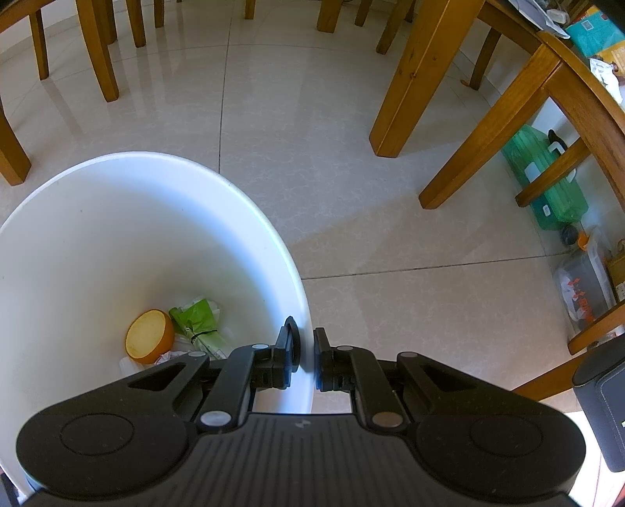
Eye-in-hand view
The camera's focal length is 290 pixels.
Prompt: For this image, is the surface at (x=298, y=71) less than 0.9 m away from the camera? (Y/N)
Response: Y

Prompt: What's the z-distance of the surface at (x=316, y=131) from the camera? Measure in m.
Response: 0.585

Prompt: Which is closer to the camera if you compare the surface at (x=449, y=200) and the surface at (x=202, y=58)?
Response: surface at (x=449, y=200)

Prompt: Distance from the surface at (x=202, y=58) to the surface at (x=326, y=248)? Measure in m.
Response: 0.702

Prompt: the camera and the surface at (x=326, y=248) less than 1 m apart? (Y/N)
Response: Y

